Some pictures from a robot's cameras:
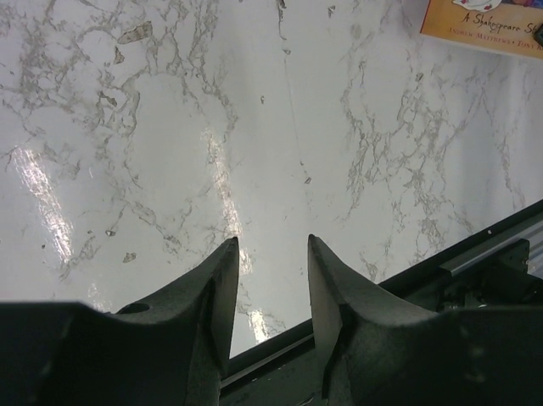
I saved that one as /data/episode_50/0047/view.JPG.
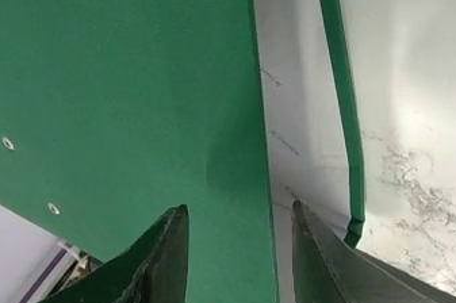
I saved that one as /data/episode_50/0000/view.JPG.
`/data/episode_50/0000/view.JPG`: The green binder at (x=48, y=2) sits 93 millimeters from the gripper's fingertips.
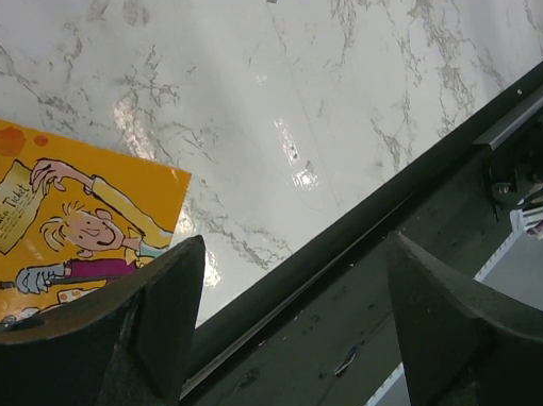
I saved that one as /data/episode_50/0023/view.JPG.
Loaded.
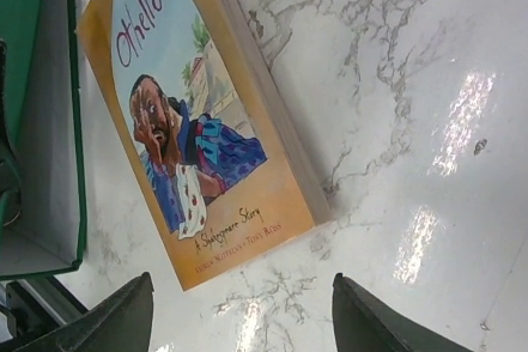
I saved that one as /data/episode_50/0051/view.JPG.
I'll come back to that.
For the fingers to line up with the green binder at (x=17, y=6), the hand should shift 156 millimeters to the left.
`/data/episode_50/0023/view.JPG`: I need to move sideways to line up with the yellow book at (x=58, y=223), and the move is 100 millimeters to the left.
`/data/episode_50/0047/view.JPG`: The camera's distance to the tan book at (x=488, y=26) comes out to 283 millimeters.
